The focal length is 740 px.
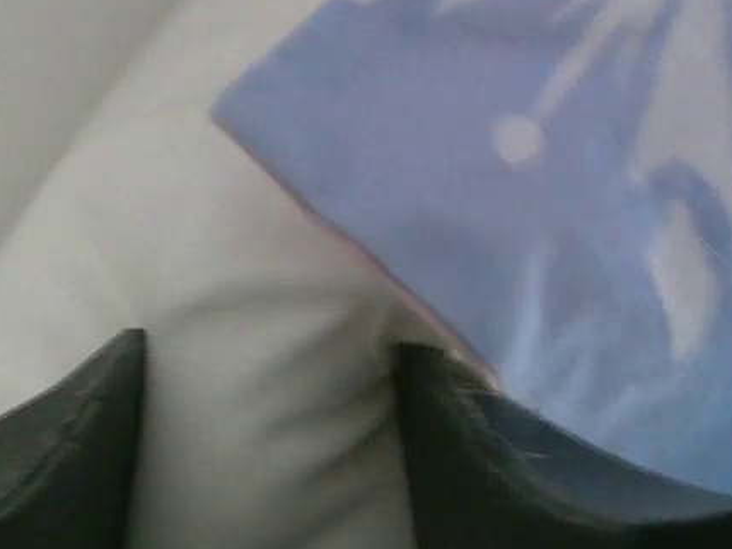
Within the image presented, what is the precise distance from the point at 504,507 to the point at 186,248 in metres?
0.09

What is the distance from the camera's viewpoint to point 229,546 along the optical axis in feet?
0.44

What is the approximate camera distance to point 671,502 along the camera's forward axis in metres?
0.07

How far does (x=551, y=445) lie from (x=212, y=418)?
0.07 meters

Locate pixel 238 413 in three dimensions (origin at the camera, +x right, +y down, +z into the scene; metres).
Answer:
(-0.024, 0.026, 0.136)

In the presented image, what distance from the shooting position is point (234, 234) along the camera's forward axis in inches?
5.66

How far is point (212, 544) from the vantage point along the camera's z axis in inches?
5.28

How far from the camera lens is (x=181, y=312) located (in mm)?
140

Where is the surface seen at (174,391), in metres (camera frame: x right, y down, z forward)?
(-0.036, 0.022, 0.136)

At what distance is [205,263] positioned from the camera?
5.55 inches

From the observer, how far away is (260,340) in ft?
0.45

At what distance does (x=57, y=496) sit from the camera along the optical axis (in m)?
0.08

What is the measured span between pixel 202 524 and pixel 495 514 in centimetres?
7.0

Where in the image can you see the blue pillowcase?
(668, 186)
